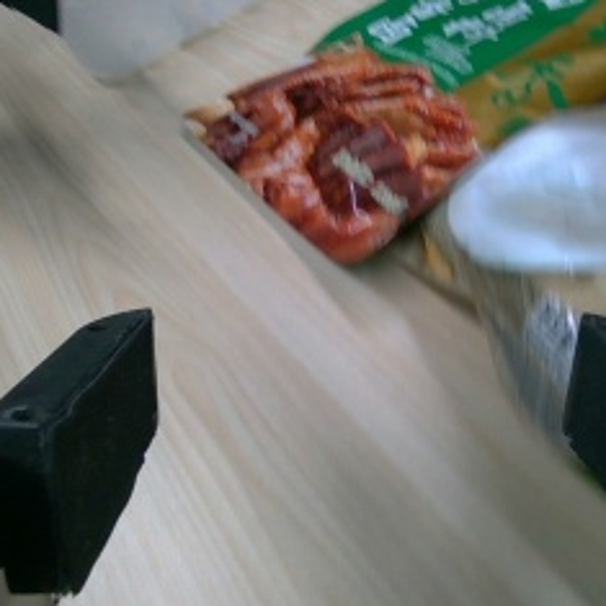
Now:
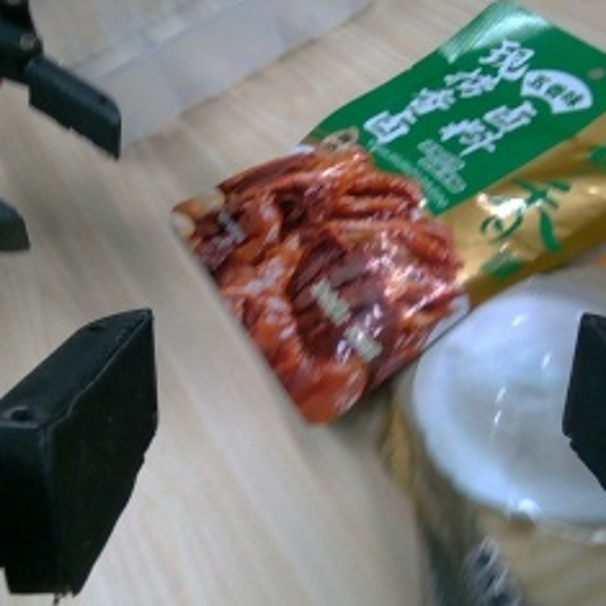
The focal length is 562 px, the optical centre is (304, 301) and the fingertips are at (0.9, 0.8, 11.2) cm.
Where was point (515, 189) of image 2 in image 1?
[521, 67]
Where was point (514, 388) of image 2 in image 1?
[550, 191]
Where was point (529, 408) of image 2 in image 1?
[569, 204]
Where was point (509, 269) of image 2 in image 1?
[524, 126]
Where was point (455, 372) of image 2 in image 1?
[489, 191]
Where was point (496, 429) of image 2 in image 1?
[540, 219]
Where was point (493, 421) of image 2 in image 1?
[536, 214]
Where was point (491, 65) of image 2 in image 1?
out of view
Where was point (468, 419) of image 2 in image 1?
[508, 218]
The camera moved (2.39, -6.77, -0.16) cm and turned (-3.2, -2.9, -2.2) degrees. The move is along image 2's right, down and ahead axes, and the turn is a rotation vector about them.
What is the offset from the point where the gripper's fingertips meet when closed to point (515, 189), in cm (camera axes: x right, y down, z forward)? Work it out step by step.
In image 1: (521, 67)
Lens distortion: small
Corrected for the turn = (521, 67) rotated by (3.2, 2.9, 2.2) degrees = (570, 33)
Shift in y = 33 − 189 = -156 px
Pixels from centre = 33 − 301 = -268 px
Depth = (focal length × move down − pixels from centre × move ahead) ÷ shift = (562 × (-6.77) − (-268) × (-0.16)) ÷ (-156) = (-3804.74 − 42.88) ÷ (-156) = -3847.62 ÷ (-156) = 24.7 cm
Right of the camera = (x − centre x) × depth ÷ focal length = (515 − 304) × 24.7 ÷ 562 = 9.3 cm
Down from the camera = (y − centre y) × depth ÷ focal length = (189 − 301) × 24.7 ÷ 562 = -4.9 cm
Offset = (right, down, depth) − fingertips = (9.3, -4.9, 24.7) − (0.9, 0.8, 11.2) = (8.4, -5.7, 13.5) cm
Would closing now pinch that exact spot? no
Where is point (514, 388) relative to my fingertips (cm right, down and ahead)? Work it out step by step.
In image 1: (550, 191)
Lens distortion: small
Corrected for the turn = (550, 191) rotated by (3.2, 2.9, 2.2) degrees = (593, 165)
Shift in y = 165 − 388 = -223 px
Pixels from centre = 165 − 301 = -136 px
Depth = (focal length × move down − pixels from centre × move ahead) ÷ shift = (562 × (-6.77) − (-136) × (-0.16)) ÷ (-223) = (-3804.74 − 21.76) ÷ (-223) = -3826.5 ÷ (-223) = 17.2 cm
Right of the camera = (x − centre x) × depth ÷ focal length = (514 − 304) × 17.2 ÷ 562 = 6.4 cm
Down from the camera = (y − centre y) × depth ÷ focal length = (388 − 301) × 17.2 ÷ 562 = 2.7 cm
Offset = (right, down, depth) − fingertips = (6.4, 2.7, 17.2) − (0.9, 0.8, 11.2) = (5.5, 1.9, 6.0) cm
Would closing now pinch that exact spot? no
